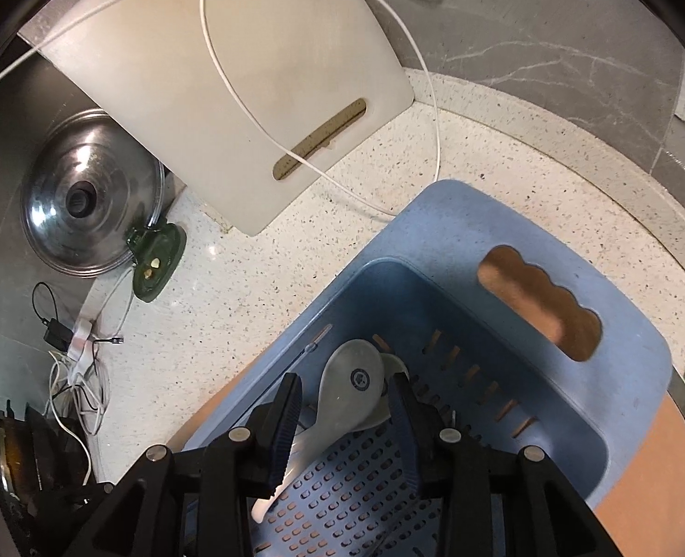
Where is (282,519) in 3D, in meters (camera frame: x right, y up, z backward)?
(-0.051, -0.195, -0.168)

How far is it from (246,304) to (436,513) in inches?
10.00

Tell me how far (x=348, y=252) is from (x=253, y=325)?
0.115m

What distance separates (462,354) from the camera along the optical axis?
17.2 centimetres

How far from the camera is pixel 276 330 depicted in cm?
25.2

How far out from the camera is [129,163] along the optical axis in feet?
1.150

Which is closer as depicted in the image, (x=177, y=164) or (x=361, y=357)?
(x=361, y=357)

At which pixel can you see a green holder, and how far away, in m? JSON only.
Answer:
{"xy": [158, 255], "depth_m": 0.385}

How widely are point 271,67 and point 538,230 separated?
0.863 ft

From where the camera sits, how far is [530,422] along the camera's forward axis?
13.5 cm

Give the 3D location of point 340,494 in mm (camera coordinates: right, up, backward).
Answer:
(-2, -157, -165)

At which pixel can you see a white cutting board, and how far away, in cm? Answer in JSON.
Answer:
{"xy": [250, 93], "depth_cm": 22.1}

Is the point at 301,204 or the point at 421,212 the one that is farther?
the point at 301,204

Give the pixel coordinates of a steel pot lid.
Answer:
[89,213]

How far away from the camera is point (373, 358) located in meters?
0.167

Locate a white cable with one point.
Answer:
(324, 175)

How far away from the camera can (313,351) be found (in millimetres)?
163

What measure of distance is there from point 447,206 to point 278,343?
121mm

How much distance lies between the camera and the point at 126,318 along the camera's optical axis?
15.24 inches

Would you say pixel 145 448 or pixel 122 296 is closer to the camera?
pixel 145 448

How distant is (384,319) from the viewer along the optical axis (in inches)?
7.29
